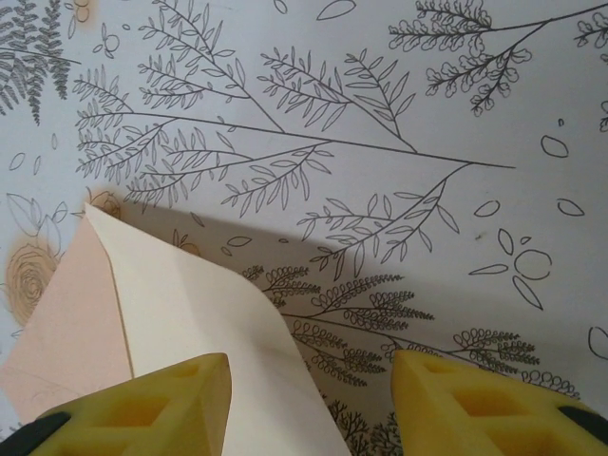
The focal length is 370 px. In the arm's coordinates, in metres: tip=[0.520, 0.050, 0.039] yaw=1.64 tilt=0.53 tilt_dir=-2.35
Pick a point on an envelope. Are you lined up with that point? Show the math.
Envelope: pixel (131, 306)
Where the gripper would land: (337, 339)
Offset right in the image: about -0.083 m
Offset up in the image: about 0.004 m
Image right, in the arm's axes = (cos(yaw), sin(yaw)) = (cos(1.64), sin(1.64)) = (-0.069, 0.998)
Image up, in the arm's axes = (-sin(yaw), cos(yaw)) = (-0.998, -0.069)
Move = offset right * image right + offset up * image up = -0.083 * (-0.069, 0.998) + 0.004 * (-0.998, -0.069) = (0.002, -0.083) m
New position = tip + move = (0.520, 0.050) + (0.002, -0.083) = (0.522, -0.033) m
Distance to move = sqrt(0.002^2 + (-0.083)^2) = 0.083 m
Lined up (within 0.02 m)? 0.083 >= 0.02, so no
